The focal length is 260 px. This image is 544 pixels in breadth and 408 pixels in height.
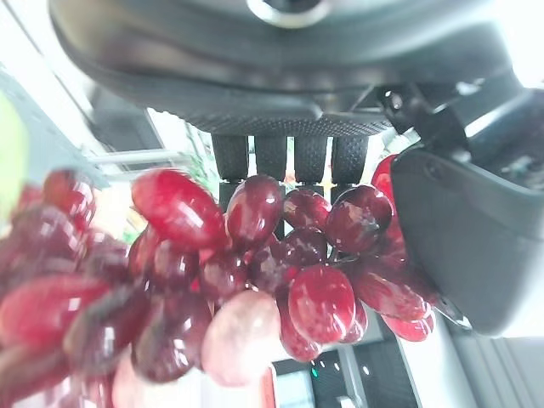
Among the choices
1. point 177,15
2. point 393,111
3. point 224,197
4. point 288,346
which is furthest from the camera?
point 224,197

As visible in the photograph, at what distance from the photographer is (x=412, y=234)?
78mm

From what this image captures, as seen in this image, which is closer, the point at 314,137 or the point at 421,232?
the point at 421,232

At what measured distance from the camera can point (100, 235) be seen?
0.107 m

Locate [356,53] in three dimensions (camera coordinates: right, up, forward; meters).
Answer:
(0.013, 0.028, 0.045)

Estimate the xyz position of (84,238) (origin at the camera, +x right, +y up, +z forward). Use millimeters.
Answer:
(-78, -10, 100)

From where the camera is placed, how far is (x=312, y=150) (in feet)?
0.405

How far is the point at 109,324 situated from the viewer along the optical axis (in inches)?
2.86

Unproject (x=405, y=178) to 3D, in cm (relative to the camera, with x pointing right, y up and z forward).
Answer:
(3.3, 1.0, 7.1)

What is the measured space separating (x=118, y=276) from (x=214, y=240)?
3.5cm

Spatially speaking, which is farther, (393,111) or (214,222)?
(214,222)

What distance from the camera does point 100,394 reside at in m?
0.076

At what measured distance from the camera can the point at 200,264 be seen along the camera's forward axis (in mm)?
87

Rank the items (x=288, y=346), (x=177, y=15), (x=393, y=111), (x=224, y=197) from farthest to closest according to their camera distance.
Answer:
(x=224, y=197) > (x=288, y=346) > (x=393, y=111) > (x=177, y=15)

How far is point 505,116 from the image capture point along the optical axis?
5.3cm

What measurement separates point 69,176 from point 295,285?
0.112 metres

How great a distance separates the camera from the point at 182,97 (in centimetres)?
5.5

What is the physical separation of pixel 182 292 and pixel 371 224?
6.8cm

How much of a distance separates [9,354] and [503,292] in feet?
0.424

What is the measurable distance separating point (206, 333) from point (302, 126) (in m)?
0.071

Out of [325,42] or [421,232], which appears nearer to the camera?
[325,42]

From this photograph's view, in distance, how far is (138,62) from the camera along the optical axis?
47 mm
